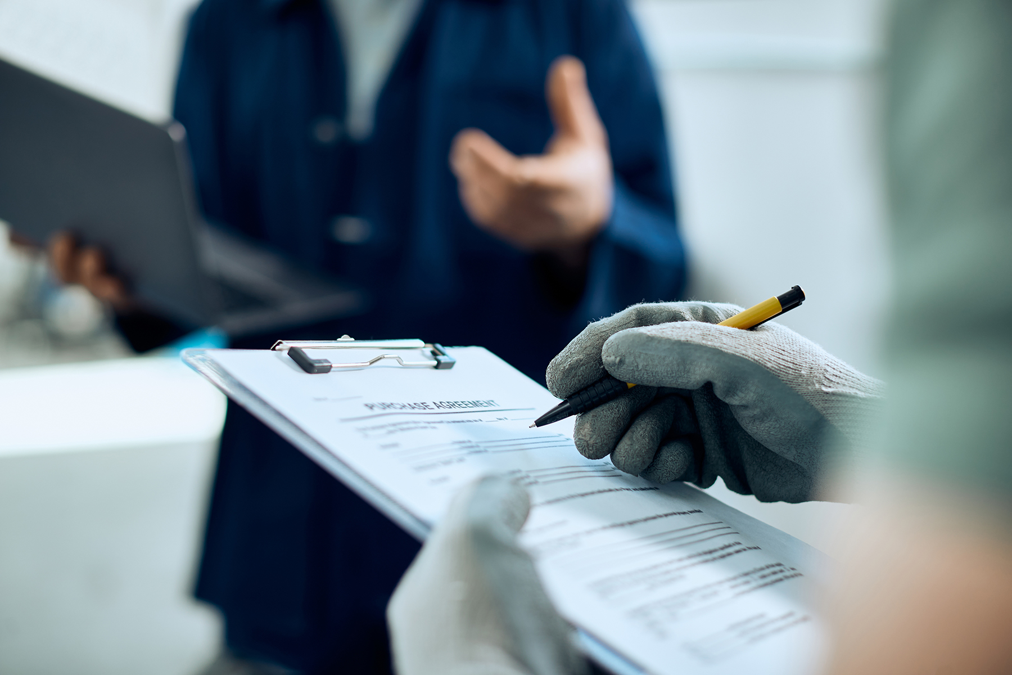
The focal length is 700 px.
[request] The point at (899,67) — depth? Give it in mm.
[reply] The depth is 177mm.
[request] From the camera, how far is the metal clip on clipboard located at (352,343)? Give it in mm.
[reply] Roughly 374mm from the viewpoint.
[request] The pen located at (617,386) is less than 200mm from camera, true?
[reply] no
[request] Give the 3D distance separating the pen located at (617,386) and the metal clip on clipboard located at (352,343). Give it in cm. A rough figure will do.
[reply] Just about 14cm.
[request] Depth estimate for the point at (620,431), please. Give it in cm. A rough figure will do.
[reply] Roughly 34cm from the viewpoint.
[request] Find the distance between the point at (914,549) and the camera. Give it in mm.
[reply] Close to 179mm.
